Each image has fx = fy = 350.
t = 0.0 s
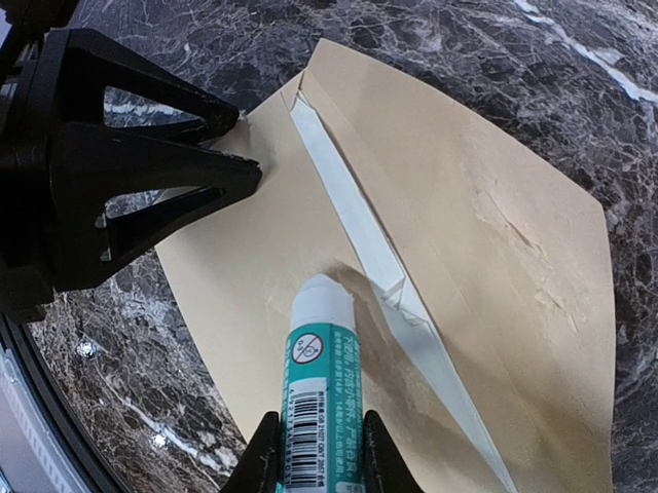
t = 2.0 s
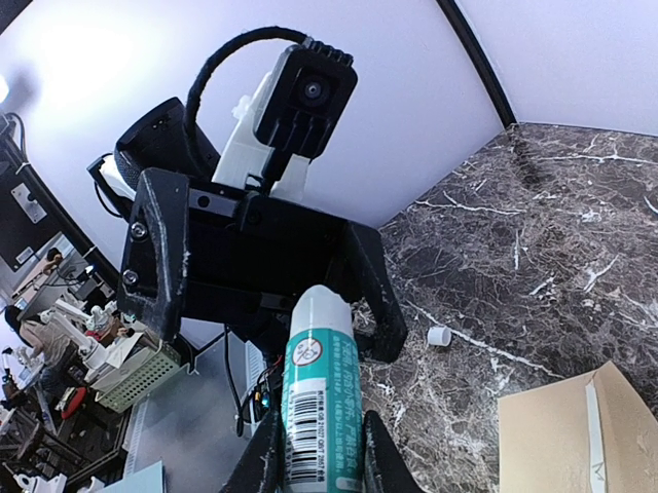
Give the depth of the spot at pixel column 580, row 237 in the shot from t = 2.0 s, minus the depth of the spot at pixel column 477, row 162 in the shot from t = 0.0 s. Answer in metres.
0.275 m

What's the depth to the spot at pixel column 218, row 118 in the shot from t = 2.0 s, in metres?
about 0.666 m

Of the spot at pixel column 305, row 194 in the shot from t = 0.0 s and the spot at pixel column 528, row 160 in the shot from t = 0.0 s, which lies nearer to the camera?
the spot at pixel column 528, row 160 in the shot from t = 0.0 s

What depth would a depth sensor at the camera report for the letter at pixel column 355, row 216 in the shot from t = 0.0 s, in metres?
about 0.125 m

